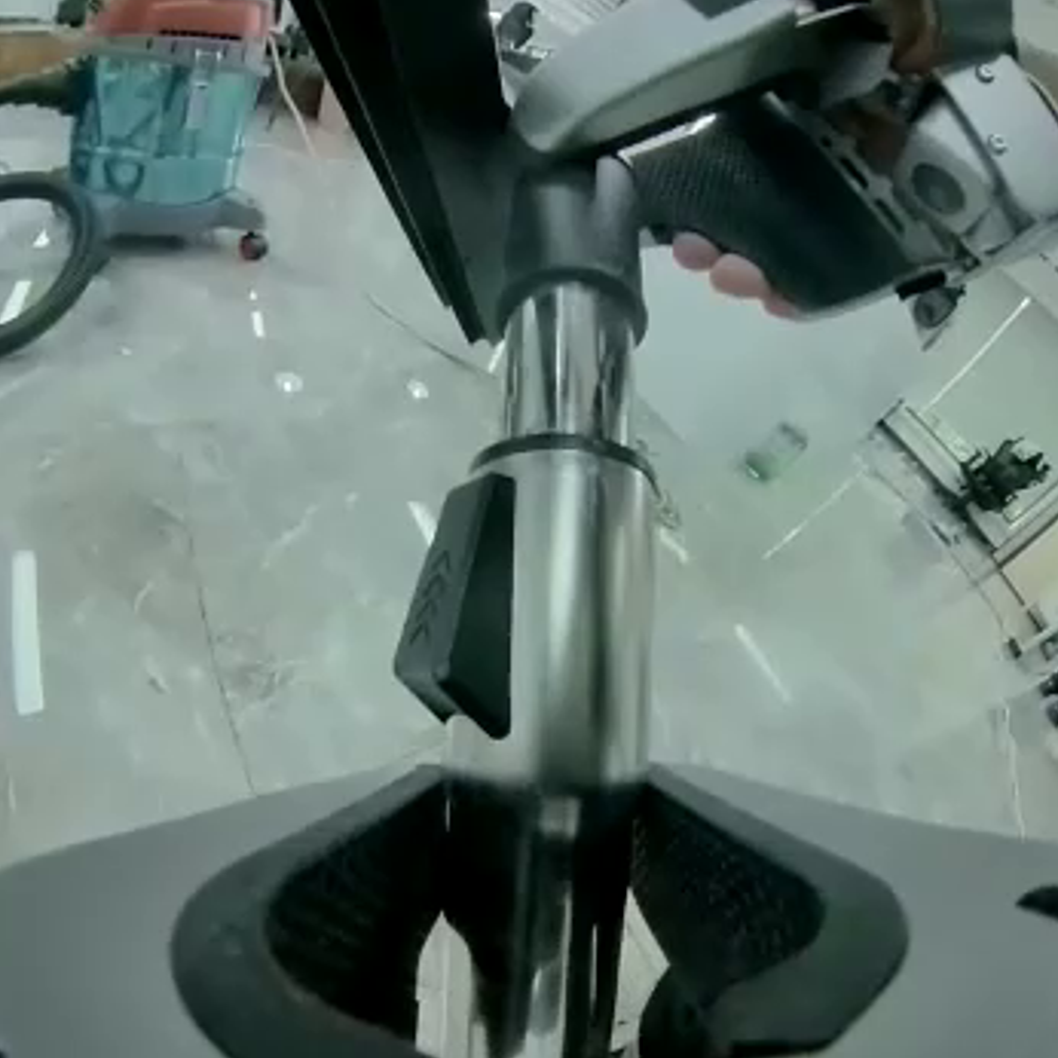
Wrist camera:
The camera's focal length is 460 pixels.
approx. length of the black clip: 2 inches
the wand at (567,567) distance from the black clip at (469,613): 1 inch
